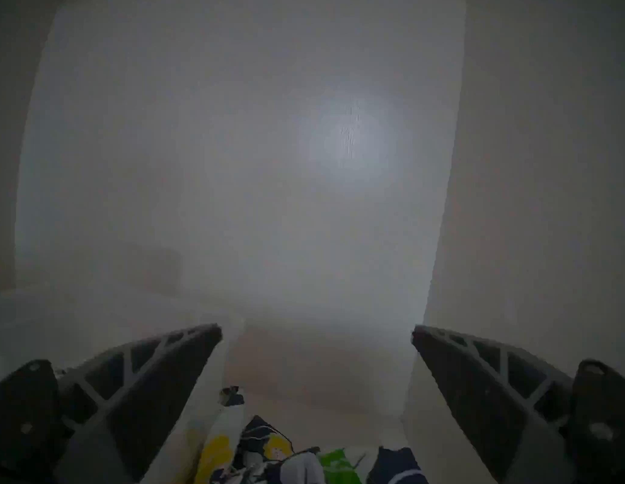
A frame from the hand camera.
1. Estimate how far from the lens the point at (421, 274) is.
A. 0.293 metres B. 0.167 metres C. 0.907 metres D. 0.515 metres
D
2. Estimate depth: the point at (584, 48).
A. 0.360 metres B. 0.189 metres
B
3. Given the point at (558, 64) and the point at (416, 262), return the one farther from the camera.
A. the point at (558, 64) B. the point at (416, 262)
B
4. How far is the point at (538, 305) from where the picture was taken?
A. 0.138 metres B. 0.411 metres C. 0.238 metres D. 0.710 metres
C
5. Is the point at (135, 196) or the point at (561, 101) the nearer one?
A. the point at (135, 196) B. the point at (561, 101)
B
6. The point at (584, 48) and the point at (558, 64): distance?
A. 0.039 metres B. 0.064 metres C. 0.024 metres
A
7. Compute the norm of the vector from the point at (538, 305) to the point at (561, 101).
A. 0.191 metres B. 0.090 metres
A
